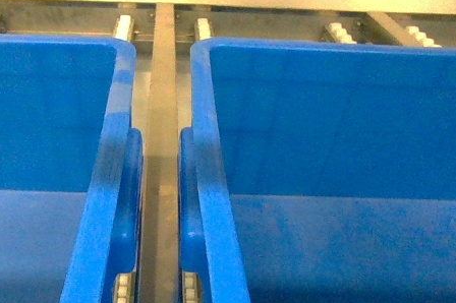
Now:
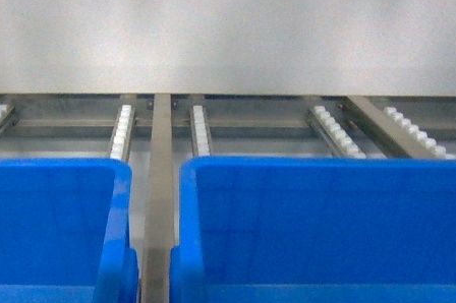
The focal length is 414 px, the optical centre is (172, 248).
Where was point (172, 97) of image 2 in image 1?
[175, 7]
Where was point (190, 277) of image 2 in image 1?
[205, 149]
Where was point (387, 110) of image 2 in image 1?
[409, 29]
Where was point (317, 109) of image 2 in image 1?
[332, 26]
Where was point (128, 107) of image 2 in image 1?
[127, 17]
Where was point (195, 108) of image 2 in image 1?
[200, 21]
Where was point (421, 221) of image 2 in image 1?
[452, 125]
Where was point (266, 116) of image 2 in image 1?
[276, 34]
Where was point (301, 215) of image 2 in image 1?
[321, 113]
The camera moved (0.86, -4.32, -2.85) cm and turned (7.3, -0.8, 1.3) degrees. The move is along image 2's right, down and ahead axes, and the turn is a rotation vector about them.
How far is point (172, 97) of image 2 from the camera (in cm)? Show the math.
Same point in image 1: (175, 7)
Lens distortion: small
Without the rotation = (175, 7) rotated by (-7.3, 0.8, -1.3) degrees = (176, 73)
Parallax in y = 73 - 97 = -24 px
Pixels from centre = 73 - 248 = -175 px
Depth = (focal length * move down - pixels from centre * move ahead) / parallax = (414 * (-4.32) - (-175) * (-2.85)) / (-24) = (-1788.48 - 498.75) / (-24) = -2287.23 / (-24) = 95.3 cm
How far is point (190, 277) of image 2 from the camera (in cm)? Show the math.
Same point in image 1: (205, 149)
Lens distortion: small
Without the rotation = (205, 149) rotated by (-7.3, 0.8, -1.3) degrees = (208, 203)
Parallax in y = 203 - 277 = -74 px
Pixels from centre = 203 - 248 = -45 px
Depth = (focal length * move down - pixels from centre * move ahead) / parallax = (414 * (-4.32) - (-45) * (-2.85)) / (-74) = (-1788.48 - 128.25) / (-74) = -1916.73 / (-74) = 25.9 cm
